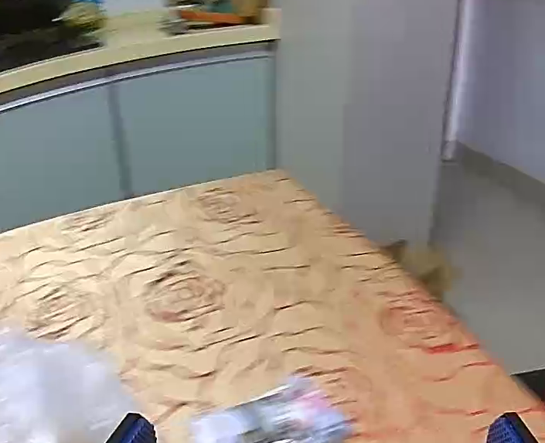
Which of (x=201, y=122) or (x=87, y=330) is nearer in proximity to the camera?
(x=87, y=330)

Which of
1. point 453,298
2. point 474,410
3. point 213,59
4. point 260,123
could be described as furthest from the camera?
point 453,298

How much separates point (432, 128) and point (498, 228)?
91.8cm

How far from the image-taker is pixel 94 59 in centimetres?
89.6

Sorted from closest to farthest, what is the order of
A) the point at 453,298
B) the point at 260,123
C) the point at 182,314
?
1. the point at 182,314
2. the point at 260,123
3. the point at 453,298

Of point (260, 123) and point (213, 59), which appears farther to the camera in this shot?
point (260, 123)

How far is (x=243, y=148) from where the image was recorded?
3.827ft

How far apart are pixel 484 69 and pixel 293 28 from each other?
1.543 meters

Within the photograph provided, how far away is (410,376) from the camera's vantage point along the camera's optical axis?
0.870 feet

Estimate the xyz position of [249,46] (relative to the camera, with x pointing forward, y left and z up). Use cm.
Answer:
(106.1, 5.9, 41.1)

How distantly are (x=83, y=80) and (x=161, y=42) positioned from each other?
0.180 meters

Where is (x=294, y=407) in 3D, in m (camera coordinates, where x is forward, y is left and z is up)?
(0.210, -0.009, -0.086)

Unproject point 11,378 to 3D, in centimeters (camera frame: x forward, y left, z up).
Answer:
(14.2, 9.3, -5.0)

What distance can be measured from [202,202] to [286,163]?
2.365 feet

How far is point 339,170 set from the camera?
3.292 feet

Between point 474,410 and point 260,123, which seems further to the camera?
point 260,123

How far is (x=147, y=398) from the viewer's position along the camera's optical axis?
25.7cm

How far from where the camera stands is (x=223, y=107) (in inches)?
43.06

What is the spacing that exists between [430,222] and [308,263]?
36.89 inches

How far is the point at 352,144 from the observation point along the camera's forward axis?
982 mm

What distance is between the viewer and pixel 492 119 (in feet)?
7.147

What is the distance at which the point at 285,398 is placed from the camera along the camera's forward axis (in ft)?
0.703

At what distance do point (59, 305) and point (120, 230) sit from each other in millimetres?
114
